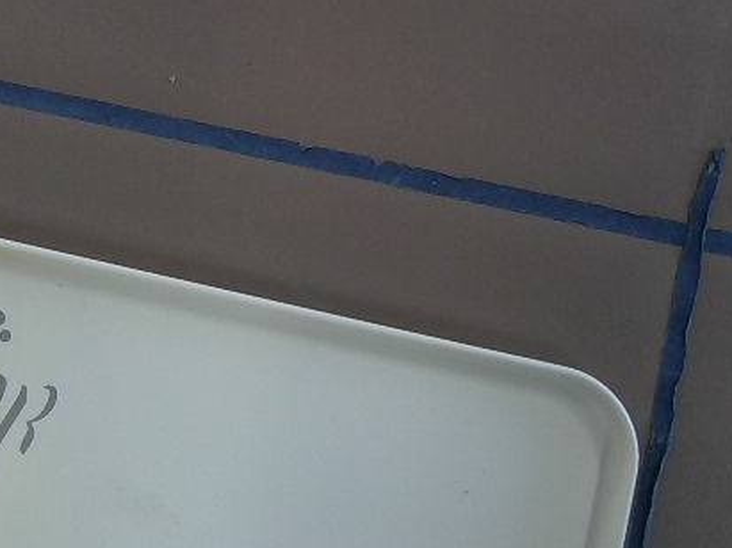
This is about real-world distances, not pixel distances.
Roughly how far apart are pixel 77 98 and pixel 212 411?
0.15 meters

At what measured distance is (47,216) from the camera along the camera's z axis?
34.6 centimetres

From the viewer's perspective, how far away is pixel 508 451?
343 mm

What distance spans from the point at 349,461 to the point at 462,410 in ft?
0.17

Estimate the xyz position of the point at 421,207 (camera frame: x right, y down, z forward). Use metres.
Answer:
(0.023, -0.028, 0.349)

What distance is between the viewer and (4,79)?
1.140ft

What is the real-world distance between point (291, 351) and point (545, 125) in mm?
143

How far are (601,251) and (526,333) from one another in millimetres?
46

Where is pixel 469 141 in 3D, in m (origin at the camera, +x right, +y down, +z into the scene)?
(0.044, -0.056, 0.350)

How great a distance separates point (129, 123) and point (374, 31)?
0.370 ft

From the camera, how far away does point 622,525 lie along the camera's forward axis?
33.9 cm

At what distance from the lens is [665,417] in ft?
1.14

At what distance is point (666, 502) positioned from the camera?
34.6 centimetres

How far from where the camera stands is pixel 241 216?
0.35m

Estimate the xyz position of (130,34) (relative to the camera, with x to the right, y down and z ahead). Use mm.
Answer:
(-102, -104, 349)

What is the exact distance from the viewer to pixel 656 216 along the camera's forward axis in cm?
35.0

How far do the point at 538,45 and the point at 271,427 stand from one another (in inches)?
7.73

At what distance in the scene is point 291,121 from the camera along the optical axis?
13.75 inches
